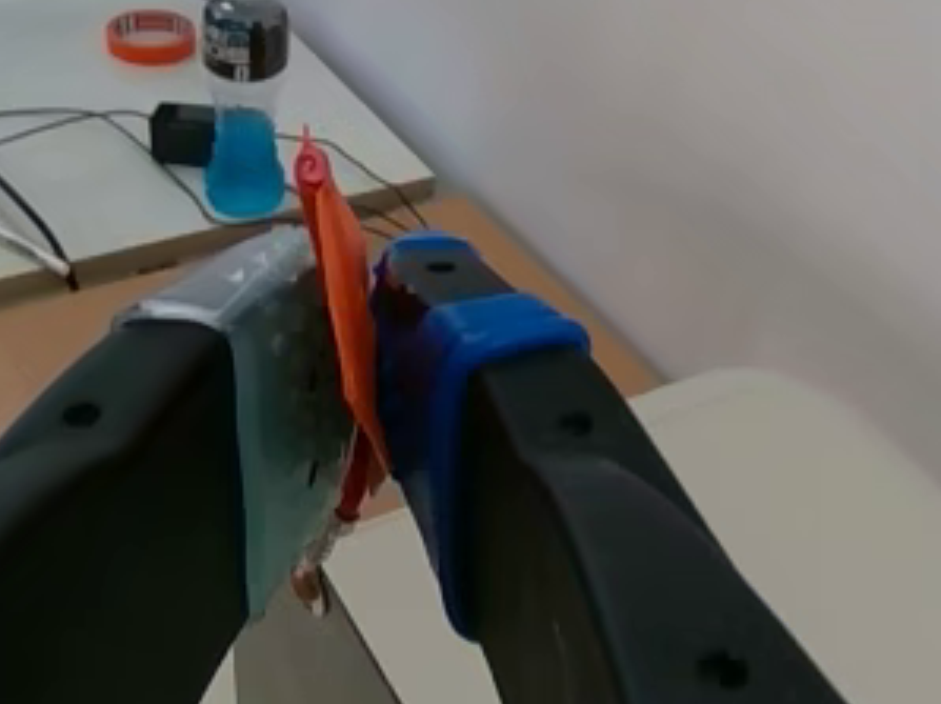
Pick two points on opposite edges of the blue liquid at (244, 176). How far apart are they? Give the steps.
Physical span ≈ 9.3 cm
Endpoints: (244, 108), (244, 216)
Span in pixels = 216 - 108 = 108 px
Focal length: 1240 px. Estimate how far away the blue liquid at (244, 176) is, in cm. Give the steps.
Distance from the camera = focal length * physical span / span in pixels = 1240 * 9.3 / 108 = 106.8 cm
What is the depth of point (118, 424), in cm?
8.8
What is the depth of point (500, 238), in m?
1.108
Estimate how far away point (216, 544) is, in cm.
10.2
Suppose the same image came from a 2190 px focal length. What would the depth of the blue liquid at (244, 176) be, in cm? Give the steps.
Distance from the camera = focal length * physical span / span in pixels = 2190 * 9.3 / 108 = 188.6 cm
